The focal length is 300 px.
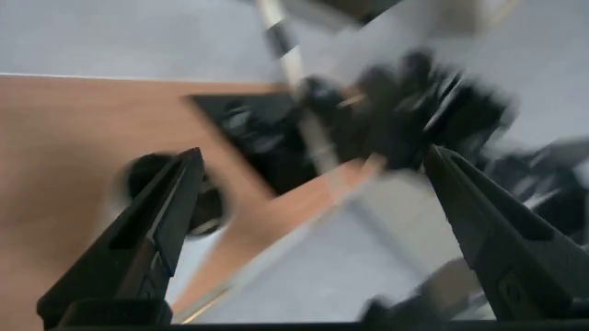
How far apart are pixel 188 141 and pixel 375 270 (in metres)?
1.88

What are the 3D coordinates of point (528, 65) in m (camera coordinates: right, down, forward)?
(1.606, -0.711, 1.959)

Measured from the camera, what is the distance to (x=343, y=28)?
1.35 metres

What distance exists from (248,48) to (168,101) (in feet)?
1.25

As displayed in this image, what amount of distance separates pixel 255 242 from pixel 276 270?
3.523ft

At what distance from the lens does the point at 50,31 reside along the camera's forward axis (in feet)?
1.90

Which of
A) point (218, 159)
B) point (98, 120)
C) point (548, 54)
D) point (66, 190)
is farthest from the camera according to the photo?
point (548, 54)

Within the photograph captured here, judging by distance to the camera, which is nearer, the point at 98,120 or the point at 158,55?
the point at 98,120

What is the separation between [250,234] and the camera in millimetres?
646

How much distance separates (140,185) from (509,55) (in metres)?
2.50

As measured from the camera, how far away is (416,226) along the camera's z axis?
6.893 feet

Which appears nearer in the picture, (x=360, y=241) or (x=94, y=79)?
(x=94, y=79)

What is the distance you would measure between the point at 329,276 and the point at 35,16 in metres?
1.82

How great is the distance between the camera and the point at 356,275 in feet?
6.68

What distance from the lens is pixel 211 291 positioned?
0.50 metres

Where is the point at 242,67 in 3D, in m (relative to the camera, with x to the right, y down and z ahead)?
(-0.181, -0.383, 1.098)

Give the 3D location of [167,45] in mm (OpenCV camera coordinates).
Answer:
(-333, -337, 791)

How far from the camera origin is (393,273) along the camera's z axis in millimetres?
2286

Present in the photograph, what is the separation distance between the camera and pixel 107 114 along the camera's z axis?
0.64 metres

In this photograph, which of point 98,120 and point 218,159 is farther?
point 218,159

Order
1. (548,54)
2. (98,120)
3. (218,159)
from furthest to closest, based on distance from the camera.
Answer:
1. (548,54)
2. (218,159)
3. (98,120)

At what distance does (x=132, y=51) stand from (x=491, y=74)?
2295 millimetres

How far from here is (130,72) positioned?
2.540 ft
